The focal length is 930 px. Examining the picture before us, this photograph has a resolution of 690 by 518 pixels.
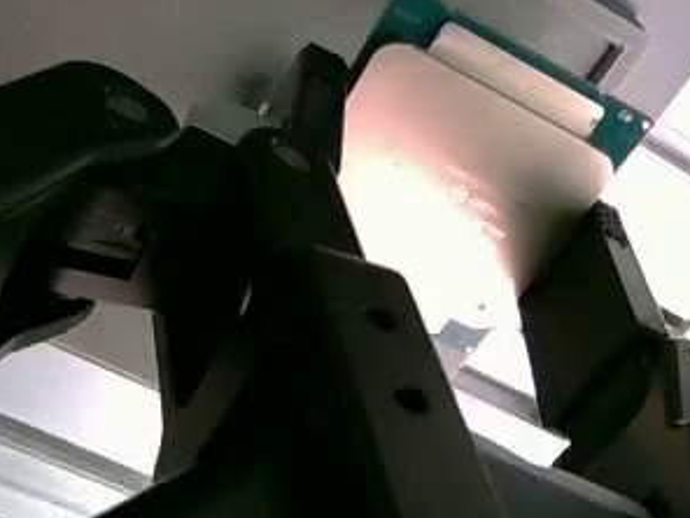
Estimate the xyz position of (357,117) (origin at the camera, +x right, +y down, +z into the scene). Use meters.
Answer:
(0.002, -0.021, 0.139)

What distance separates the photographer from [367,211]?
0.15 metres

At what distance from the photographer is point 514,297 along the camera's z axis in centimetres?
15.6

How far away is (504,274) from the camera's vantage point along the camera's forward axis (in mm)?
154

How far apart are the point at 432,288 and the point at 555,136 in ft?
0.11

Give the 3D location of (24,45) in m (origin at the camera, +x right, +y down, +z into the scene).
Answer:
(-0.065, -0.043, 0.186)

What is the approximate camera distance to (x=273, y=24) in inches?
7.16

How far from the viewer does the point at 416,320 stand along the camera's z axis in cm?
9.1

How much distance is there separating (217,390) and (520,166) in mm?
68

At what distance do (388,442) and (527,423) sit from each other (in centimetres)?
18.4

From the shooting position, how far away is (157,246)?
0.355ft

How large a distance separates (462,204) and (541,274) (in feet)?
0.06

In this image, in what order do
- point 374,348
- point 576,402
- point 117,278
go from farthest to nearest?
1. point 576,402
2. point 117,278
3. point 374,348

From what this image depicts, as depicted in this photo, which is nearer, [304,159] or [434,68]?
[304,159]

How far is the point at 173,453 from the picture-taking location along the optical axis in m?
0.10

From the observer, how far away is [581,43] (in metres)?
0.17

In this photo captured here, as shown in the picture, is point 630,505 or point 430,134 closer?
point 630,505

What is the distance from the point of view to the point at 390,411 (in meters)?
0.08

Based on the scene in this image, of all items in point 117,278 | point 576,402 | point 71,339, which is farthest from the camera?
point 71,339

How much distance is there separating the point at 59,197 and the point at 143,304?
0.057ft

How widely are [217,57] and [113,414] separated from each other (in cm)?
11.0

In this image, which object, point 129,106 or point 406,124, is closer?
point 129,106

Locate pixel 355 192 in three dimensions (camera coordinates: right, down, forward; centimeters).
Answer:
(0.2, -1.0, 14.5)
